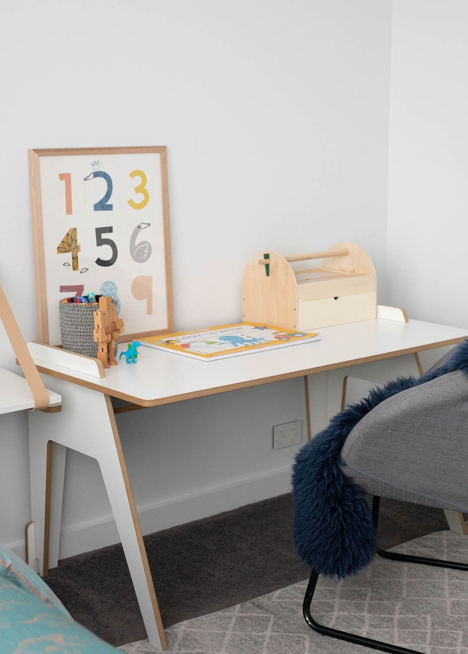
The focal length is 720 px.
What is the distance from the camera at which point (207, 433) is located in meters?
2.42

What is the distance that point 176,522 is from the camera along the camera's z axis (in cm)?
237

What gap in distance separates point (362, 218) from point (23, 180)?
1.30 metres

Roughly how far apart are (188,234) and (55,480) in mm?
839

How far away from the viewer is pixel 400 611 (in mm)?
1854

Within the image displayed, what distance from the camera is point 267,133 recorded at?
7.86 feet

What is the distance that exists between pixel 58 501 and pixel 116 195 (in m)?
0.89

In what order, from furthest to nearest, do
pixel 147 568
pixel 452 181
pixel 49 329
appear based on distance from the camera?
1. pixel 452 181
2. pixel 49 329
3. pixel 147 568

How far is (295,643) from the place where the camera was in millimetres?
1730

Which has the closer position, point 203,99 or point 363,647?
point 363,647

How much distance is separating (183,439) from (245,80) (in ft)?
3.86

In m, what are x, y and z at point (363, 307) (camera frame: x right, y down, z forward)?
(0.43, -0.07, 2.40)

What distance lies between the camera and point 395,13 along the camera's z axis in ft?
8.67

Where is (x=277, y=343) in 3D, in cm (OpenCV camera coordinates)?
(12, 5, 203)

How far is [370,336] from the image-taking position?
2175 mm

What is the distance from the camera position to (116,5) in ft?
6.62

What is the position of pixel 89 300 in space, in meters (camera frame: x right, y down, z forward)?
(-0.39, -0.07, 1.97)

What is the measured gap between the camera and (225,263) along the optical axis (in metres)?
2.37

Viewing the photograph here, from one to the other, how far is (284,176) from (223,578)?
1308mm

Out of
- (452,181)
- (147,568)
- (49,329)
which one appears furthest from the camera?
(452,181)

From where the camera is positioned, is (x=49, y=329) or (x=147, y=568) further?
(x=49, y=329)

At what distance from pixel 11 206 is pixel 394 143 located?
149cm

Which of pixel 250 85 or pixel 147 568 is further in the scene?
pixel 250 85
